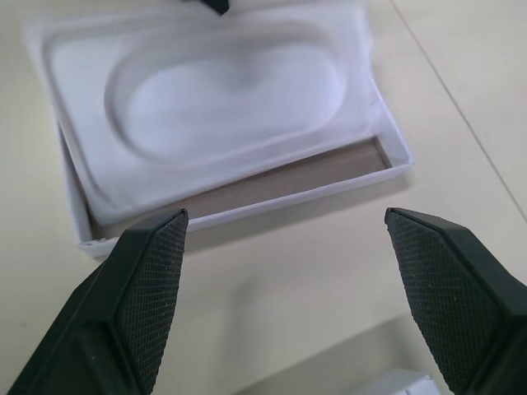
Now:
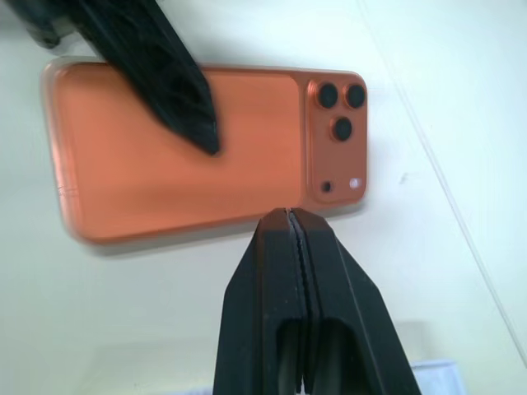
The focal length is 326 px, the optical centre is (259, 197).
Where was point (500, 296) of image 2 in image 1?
[422, 61]
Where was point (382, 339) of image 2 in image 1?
on the gripper
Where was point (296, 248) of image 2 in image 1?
on the gripper
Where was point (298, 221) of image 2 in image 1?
on the gripper
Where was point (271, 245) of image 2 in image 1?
on the gripper
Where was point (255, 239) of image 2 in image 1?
on the gripper
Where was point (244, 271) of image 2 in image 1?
on the gripper
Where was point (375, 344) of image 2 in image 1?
on the gripper
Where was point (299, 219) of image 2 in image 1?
on the gripper
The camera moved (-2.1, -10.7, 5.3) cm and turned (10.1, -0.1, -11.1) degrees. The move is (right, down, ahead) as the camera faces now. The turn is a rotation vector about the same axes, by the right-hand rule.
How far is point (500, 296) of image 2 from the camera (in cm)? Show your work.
In image 1: (422, 61)
Lens distortion: small
Without the rotation = (422, 61) rotated by (-10.1, 0.1, 11.1) degrees = (432, 156)
Parallax in y = 156 − 296 = -140 px
Pixels from centre = 156 − 197 = -41 px
Depth = (focal length × move down − pixels from centre × move ahead) / parallax = (326 × (-10.7) − (-41) × 5.3) / (-140) = (-3488.2 − (-217.3)) / (-140) = -3270.9 / (-140) = 23.4 cm
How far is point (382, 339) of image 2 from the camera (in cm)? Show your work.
In image 1: it moves with the camera, so can't triangulate
Depth by eye ≈ 5.7 cm
